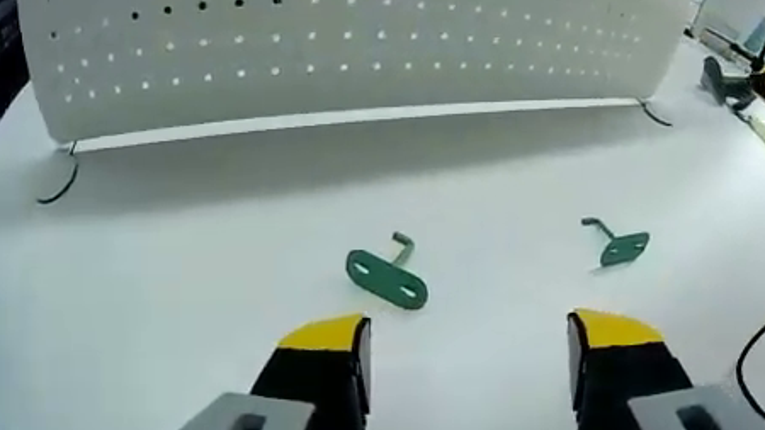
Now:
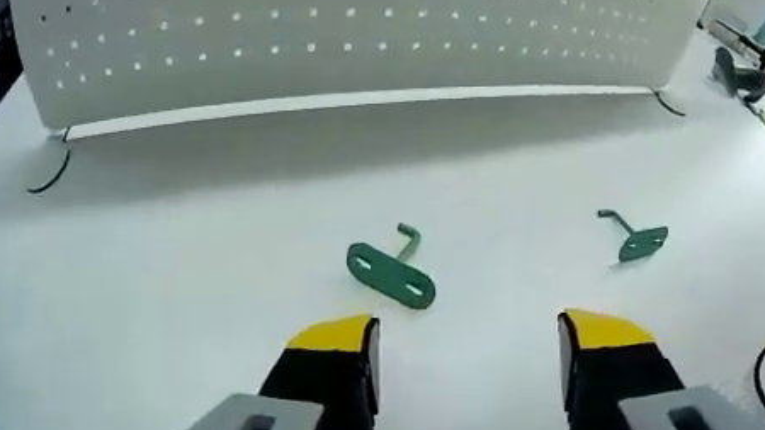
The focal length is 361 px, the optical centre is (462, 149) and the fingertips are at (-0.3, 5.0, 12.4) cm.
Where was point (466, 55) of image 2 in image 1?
[455, 73]
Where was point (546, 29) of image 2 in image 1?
[531, 47]
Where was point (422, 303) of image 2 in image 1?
[415, 304]
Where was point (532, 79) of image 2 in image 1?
[519, 94]
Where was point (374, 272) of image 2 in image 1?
[372, 277]
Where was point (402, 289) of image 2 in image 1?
[396, 292]
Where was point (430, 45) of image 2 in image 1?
[422, 64]
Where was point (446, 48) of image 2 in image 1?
[436, 67]
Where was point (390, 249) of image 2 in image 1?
[386, 256]
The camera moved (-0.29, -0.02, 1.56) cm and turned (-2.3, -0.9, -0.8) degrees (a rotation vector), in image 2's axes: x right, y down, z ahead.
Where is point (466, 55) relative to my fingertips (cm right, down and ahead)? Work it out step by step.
Same point in image 1: (455, 73)
Lens distortion: small
Without the rotation = (455, 73) rotated by (2.3, 0.9, 0.8) degrees = (462, 58)
Disparity in x = 462 - 466 = -4 px, too small to triangulate
Depth by eye ≈ 28.5 cm
Right of the camera ≈ 0.3 cm
Down from the camera ≈ -7.6 cm
From the fingertips = (right, down, depth) - fingertips = (0.3, -7.6, 28.5) - (-0.3, 5.0, 12.4) = (0.6, -12.6, 16.1) cm
Between the fingers? no
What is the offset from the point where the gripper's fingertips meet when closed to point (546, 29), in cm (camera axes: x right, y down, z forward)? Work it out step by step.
Same point in image 1: (531, 47)
Lens distortion: small
Without the rotation = (531, 47) rotated by (2.3, 0.9, 0.8) degrees = (539, 32)
Disparity in x = 539 - 546 = -7 px, too small to triangulate
Depth by eye ≈ 30.2 cm
Right of the camera ≈ 7.4 cm
Down from the camera ≈ -10.6 cm
From the fingertips = (right, down, depth) - fingertips = (7.4, -10.6, 30.2) - (-0.3, 5.0, 12.4) = (7.7, -15.6, 17.8) cm
Between the fingers? no
